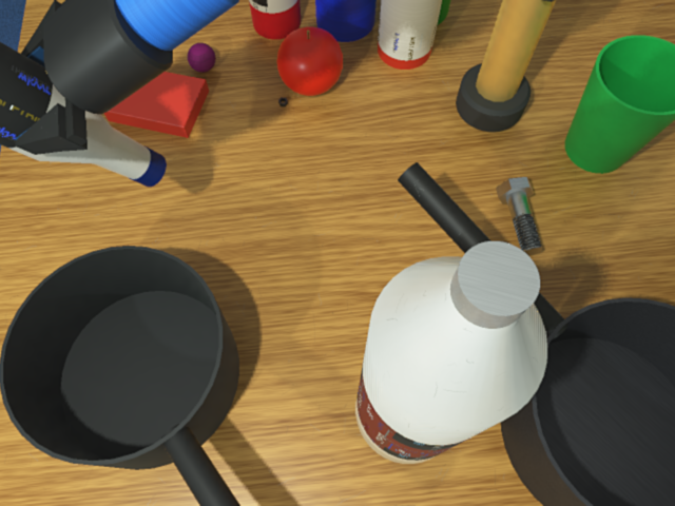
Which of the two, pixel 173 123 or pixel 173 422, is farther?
pixel 173 123

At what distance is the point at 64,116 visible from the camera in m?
0.33

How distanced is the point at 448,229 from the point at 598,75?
208 millimetres

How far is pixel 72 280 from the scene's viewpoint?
0.46m

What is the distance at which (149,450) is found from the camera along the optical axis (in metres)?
0.39

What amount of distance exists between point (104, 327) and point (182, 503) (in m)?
0.18

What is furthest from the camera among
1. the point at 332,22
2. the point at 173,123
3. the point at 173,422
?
the point at 332,22

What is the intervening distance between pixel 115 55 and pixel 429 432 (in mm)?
268

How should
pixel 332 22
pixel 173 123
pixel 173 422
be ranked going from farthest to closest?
pixel 332 22
pixel 173 123
pixel 173 422

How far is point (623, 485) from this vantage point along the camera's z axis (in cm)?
46.4

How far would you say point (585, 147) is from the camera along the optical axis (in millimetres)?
565

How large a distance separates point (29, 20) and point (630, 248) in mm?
747

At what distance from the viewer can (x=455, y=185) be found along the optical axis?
0.59 metres

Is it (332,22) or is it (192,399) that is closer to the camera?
(192,399)

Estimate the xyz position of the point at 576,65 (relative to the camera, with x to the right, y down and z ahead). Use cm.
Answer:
(27.6, -21.7, 65.5)

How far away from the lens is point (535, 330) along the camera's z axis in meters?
0.25

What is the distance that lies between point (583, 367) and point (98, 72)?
45.3 centimetres

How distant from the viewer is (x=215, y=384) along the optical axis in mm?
415

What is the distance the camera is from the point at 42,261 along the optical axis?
0.55 m

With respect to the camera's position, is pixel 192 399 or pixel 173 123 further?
pixel 173 123

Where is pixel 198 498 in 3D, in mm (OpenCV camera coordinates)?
(-93, 164, 370)

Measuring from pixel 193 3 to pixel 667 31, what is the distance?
61.5cm

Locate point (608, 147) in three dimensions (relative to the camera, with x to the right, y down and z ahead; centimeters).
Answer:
(26.0, -10.2, 54.5)
